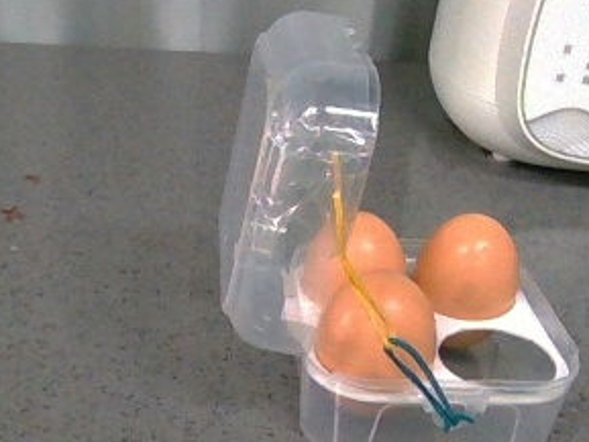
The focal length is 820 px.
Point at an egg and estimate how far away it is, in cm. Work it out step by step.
Location: (467, 269)
Edge pixels: (416, 266), (518, 266)
Span in the image = 518 − 416 = 102 px
Actual span ≈ 3.9 cm
Depth = focal length × actual span ÷ span in the image = 820 × 3.9 ÷ 102 = 31.4 cm
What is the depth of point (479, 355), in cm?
29.7
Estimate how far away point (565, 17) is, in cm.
44.8
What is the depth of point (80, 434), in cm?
29.7
